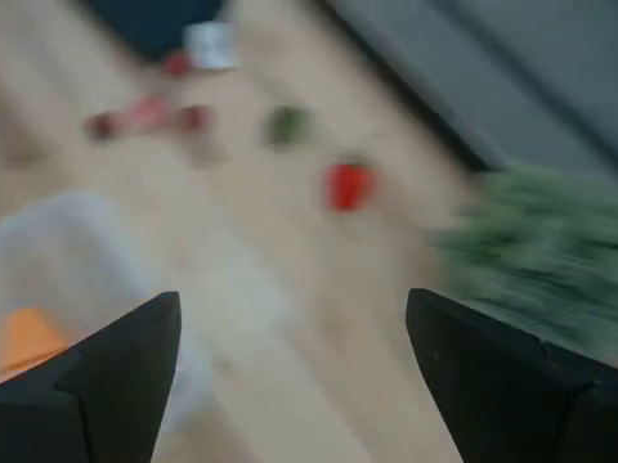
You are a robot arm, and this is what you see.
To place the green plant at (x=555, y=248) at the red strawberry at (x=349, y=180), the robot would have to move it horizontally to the left in the image.
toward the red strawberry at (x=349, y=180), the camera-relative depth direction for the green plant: farther
